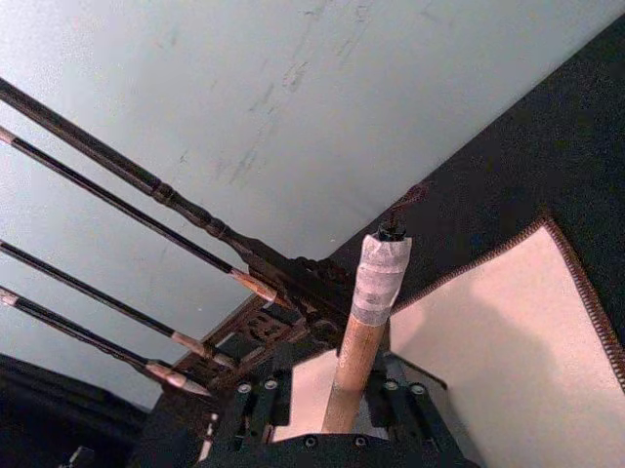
[INFO] the spot at x=50, y=448/the spot at x=294, y=97 farther from lens: The spot at x=50, y=448
[INFO] proximity winner the spot at x=124, y=83 vs the spot at x=274, y=222: The spot at x=124, y=83
[INFO] the spot at x=196, y=369 to the spot at x=194, y=435 dist: 0.227 metres
[INFO] depth to the spot at x=320, y=121: 0.389 metres
